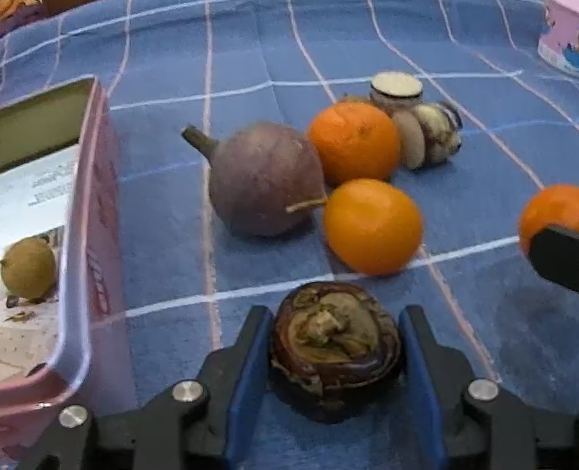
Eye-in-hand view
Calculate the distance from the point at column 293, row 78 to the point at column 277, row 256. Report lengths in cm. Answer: 18.7
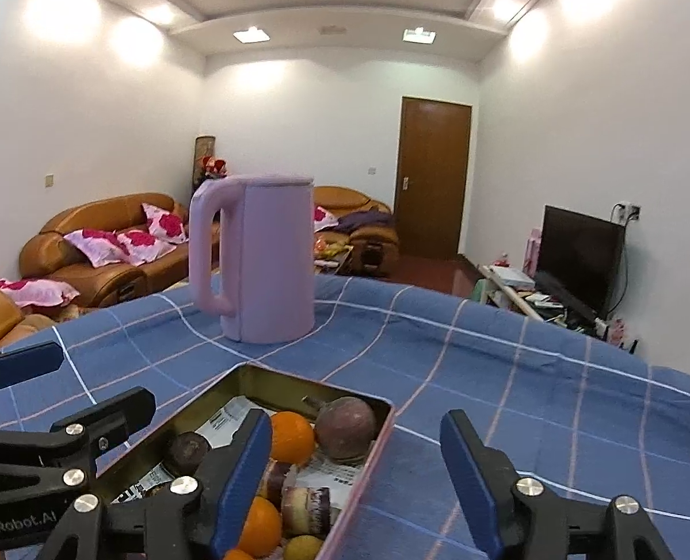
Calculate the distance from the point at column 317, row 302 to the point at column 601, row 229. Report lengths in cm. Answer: 149.6
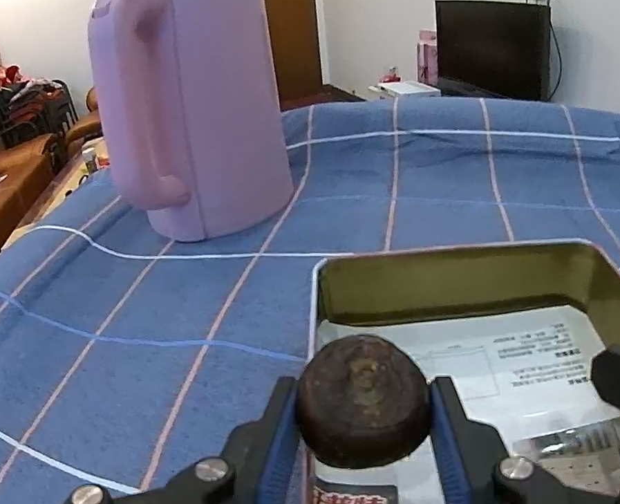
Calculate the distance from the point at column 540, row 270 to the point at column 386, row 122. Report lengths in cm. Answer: 24.9
